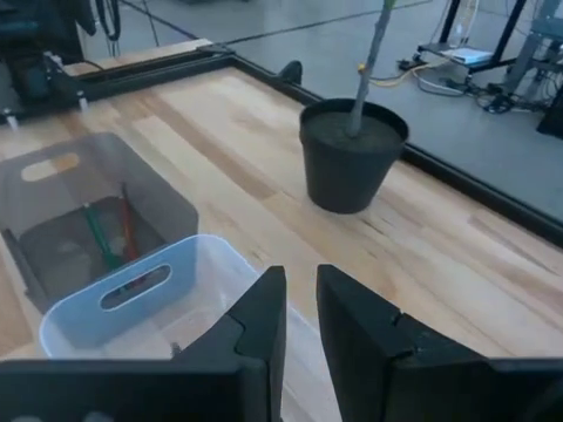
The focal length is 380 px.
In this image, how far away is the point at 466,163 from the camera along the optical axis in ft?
7.311

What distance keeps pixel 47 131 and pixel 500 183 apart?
216.8 centimetres

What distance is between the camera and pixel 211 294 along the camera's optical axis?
0.350 meters

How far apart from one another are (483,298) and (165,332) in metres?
0.303

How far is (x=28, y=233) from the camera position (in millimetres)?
393

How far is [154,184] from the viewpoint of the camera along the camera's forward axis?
374mm

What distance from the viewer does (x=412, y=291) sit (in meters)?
0.379

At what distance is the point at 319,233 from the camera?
431 mm

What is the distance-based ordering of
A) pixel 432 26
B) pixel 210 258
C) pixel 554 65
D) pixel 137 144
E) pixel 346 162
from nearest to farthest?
pixel 210 258 → pixel 346 162 → pixel 137 144 → pixel 554 65 → pixel 432 26

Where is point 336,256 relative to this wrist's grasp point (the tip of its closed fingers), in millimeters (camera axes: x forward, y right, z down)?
(299, 52, 29)

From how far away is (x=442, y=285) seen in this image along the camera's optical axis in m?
0.389

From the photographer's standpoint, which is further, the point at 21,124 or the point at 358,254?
the point at 21,124

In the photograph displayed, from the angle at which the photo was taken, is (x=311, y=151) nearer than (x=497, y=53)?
Yes

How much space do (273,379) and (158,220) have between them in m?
0.365

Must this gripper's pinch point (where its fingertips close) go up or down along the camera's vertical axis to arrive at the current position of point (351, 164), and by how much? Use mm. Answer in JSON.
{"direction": "up", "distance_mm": 67}

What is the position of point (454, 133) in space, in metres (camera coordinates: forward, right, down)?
(2.500, 1.112, -0.502)

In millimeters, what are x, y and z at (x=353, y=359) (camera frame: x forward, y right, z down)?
(76, 14, 30)

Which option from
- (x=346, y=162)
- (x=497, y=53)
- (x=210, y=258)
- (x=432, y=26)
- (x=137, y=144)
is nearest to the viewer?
(x=210, y=258)

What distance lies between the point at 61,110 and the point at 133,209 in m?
0.297

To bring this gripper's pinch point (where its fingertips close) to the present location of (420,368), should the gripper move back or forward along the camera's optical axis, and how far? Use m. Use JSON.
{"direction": "back", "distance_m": 0.057}

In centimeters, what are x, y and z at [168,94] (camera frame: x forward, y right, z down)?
(67.1, -20.2, -20.8)

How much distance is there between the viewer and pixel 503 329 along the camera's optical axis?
35.4cm

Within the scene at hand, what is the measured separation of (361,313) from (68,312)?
0.802ft

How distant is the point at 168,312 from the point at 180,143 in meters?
0.292

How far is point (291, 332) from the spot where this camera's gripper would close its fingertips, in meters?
0.241

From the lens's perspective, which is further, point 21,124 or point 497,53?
point 497,53

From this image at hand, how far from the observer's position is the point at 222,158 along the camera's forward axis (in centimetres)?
53.0
